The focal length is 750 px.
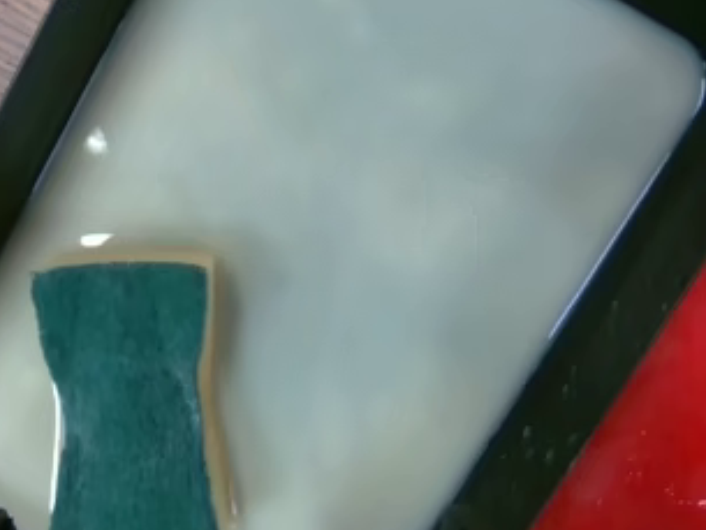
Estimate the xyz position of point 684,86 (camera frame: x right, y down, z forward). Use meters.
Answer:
(0.100, -0.054, 0.250)

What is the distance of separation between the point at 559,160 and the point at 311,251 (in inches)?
3.23

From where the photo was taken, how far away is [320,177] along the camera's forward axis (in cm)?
24.3

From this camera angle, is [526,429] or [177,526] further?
[526,429]

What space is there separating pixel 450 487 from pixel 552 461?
0.04 m

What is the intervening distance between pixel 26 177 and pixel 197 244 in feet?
0.19

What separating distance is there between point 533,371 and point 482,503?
45mm

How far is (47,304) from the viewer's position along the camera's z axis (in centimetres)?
21.1

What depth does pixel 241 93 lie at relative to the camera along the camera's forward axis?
23.9 centimetres

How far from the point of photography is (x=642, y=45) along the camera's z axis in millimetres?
248

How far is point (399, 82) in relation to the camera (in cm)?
24.3

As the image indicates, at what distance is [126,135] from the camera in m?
0.24

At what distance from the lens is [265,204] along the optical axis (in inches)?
9.54

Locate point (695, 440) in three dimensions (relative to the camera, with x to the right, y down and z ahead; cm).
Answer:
(10.9, 5.7, 26.0)

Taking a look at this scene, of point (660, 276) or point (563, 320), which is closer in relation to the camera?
point (660, 276)

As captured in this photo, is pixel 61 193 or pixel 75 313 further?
pixel 61 193

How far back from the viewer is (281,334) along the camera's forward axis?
0.806 feet

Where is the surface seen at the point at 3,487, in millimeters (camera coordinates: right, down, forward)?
(-119, 76, 240)

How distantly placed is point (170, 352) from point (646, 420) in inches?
6.10

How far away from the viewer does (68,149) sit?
0.771 feet
